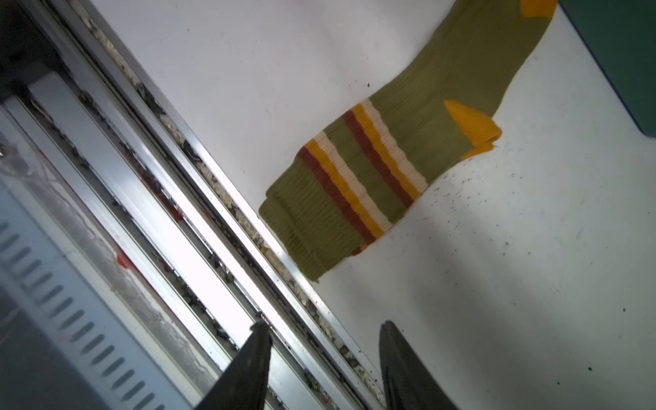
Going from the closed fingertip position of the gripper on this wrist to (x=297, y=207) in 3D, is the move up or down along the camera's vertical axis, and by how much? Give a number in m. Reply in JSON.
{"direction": "up", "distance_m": 0.046}

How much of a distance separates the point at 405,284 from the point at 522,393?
0.150 meters

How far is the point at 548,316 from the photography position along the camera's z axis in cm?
21.9

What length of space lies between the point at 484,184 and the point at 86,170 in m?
0.330

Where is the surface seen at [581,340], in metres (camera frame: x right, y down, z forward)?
(0.248, 0.127, 0.223)

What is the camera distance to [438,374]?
0.666ft

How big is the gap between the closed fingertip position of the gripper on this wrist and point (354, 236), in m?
0.097

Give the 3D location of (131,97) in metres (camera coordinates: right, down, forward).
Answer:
(-0.152, -0.076, 0.179)

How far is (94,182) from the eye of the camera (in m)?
0.172

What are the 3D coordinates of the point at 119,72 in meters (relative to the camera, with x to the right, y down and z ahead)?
(-0.161, -0.094, 0.178)

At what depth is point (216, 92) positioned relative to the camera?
185mm

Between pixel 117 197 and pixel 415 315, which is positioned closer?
pixel 117 197

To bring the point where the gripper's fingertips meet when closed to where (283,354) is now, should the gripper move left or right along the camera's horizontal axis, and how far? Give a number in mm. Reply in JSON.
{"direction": "left", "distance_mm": 34}

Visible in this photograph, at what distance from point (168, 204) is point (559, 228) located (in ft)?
1.164

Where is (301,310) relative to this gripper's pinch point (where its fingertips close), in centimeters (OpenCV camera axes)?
(-2.1, 3.7, 10.3)

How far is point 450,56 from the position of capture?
202 millimetres

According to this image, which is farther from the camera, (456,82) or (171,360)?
(456,82)

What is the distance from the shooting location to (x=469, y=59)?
0.678 feet

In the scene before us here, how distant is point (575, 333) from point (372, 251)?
0.218 metres

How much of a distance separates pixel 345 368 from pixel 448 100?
232mm

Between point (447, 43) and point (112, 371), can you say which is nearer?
point (112, 371)

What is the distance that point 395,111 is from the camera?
194mm

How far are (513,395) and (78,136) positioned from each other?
41.7cm

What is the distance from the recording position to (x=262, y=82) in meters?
0.189

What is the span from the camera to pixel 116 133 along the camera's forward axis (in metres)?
0.175
